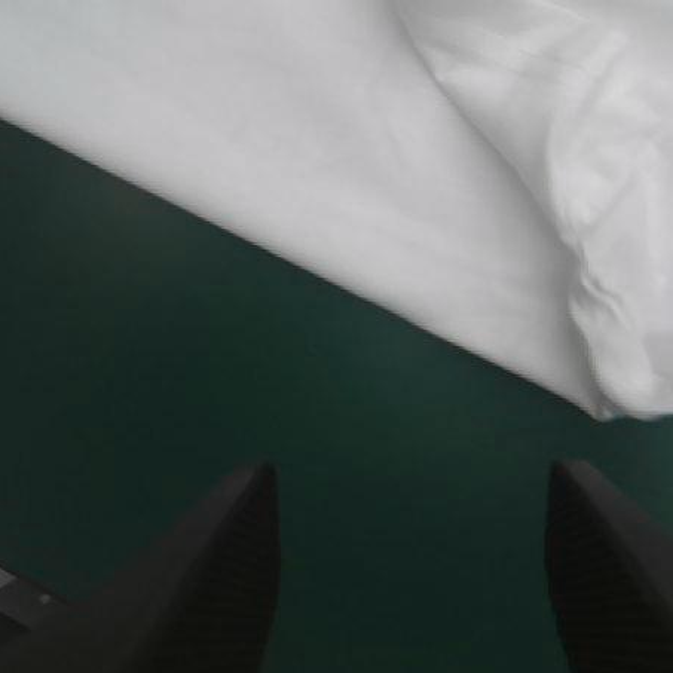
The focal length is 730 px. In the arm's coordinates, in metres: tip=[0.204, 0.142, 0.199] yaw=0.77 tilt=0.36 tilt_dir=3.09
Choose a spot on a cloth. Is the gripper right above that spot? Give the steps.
Cloth: at (612, 193)
Where the gripper would land: (493, 388)
Offset right in the picture ≈ 0.034 m
Offset up in the picture ≈ 0.062 m
Picture right, in the arm's axes = (cos(yaw), sin(yaw)) = (cos(0.77), sin(0.77)) = (0.718, 0.696)
Picture up, in the arm's axes = (-sin(yaw), cos(yaw)) = (-0.696, 0.718)
Move = offset right × picture right + offset up × picture up = 0.034 × (0.718, 0.696) + 0.062 × (-0.696, 0.718) = (-0.019, 0.068) m
Target = tip + move = (0.204, 0.142) + (-0.019, 0.068) = (0.185, 0.210) m
Length of the move = √((-0.019)² + 0.068²) = 0.071 m
Lined up (within 0.02 m)? 0.071 ≥ 0.02, so no
